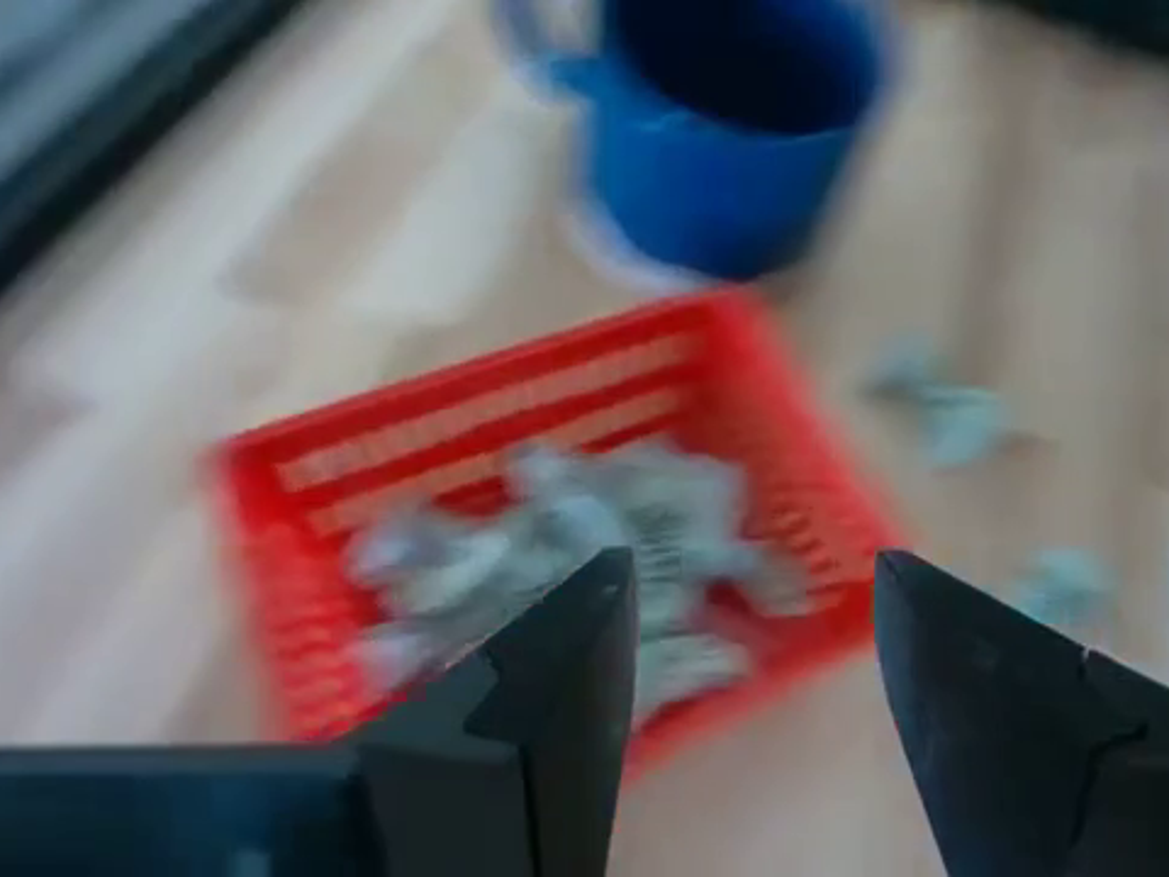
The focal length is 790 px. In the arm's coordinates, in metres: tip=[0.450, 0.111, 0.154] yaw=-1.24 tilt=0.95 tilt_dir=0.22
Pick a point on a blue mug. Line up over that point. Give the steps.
Blue mug: pixel (724, 84)
Spot straight below the gripper: (676, 738)
Gap right in the image: about 0.017 m
Gap up in the image: about 0.249 m
Image right, in the arm's axes = (cos(yaw), sin(yaw)) = (cos(-1.24), sin(-1.24)) = (0.325, -0.946)
Image up, in the arm's axes = (-sin(yaw), cos(yaw)) = (0.946, 0.325)
Move = gap right * image right + gap up * image up = 0.017 * (0.325, -0.946) + 0.249 * (0.946, 0.325) = (0.241, 0.065) m
Goal = tip + move = (0.450, 0.111) + (0.241, 0.065) = (0.691, 0.176) m
Distance to move = sqrt(0.241^2 + 0.065^2) = 0.250 m
Lined up already (within 0.02 m)? 0.250 >= 0.02, so no
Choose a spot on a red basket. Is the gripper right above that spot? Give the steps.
Red basket: pixel (670, 369)
Spot straight below the gripper: (676, 738)
Gap right in the image: about -0.001 m
Gap up in the image: about 0.118 m
Image right, in the arm's axes = (cos(yaw), sin(yaw)) = (cos(-1.24), sin(-1.24)) = (0.325, -0.946)
Image up, in the arm's axes = (-sin(yaw), cos(yaw)) = (0.946, 0.325)
Move = gap right * image right + gap up * image up = -0.001 * (0.325, -0.946) + 0.118 * (0.946, 0.325) = (0.111, 0.039) m
Goal = tip + move = (0.450, 0.111) + (0.111, 0.039) = (0.561, 0.150) m
Distance to move = sqrt(0.111^2 + 0.039^2) = 0.118 m
Lined up (within 0.02 m)? 0.118 >= 0.02, so no
